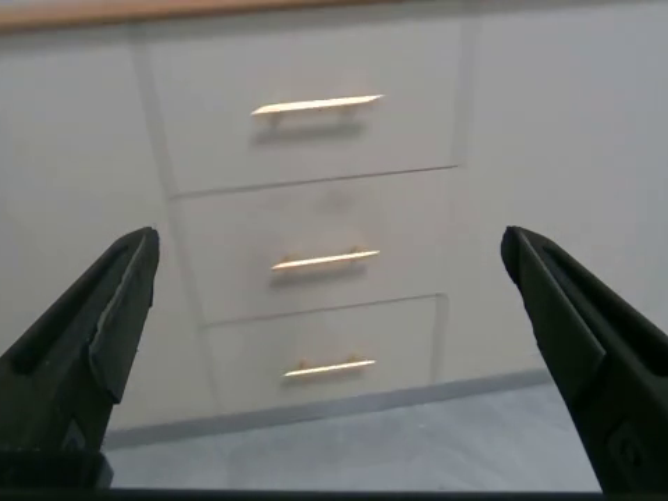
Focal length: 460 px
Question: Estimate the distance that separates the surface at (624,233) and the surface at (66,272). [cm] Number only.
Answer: 92.6

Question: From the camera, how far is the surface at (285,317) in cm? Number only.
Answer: 77.1

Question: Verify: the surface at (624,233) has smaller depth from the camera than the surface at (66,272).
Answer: No.

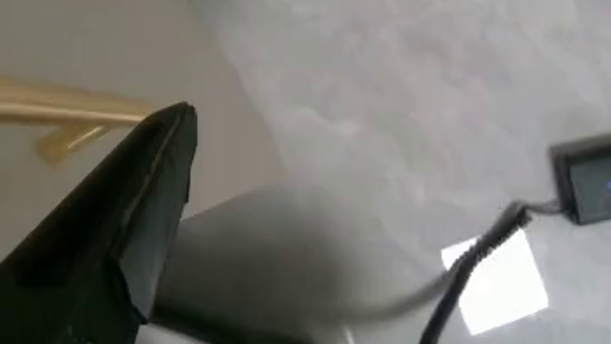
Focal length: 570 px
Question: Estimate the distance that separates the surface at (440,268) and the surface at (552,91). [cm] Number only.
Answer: 28.8

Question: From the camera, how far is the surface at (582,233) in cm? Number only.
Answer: 75.6

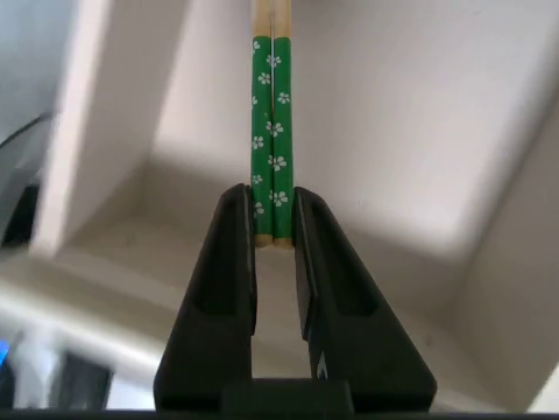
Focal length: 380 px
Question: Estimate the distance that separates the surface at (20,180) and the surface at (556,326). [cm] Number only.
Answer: 66.3

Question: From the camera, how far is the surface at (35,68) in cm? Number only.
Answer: 71.1

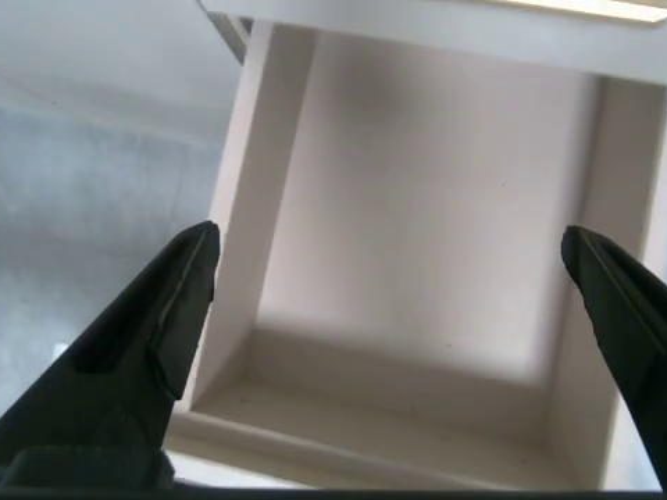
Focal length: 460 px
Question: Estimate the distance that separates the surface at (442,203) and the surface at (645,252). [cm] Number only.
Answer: 20.4

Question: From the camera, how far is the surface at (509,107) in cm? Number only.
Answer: 47.7

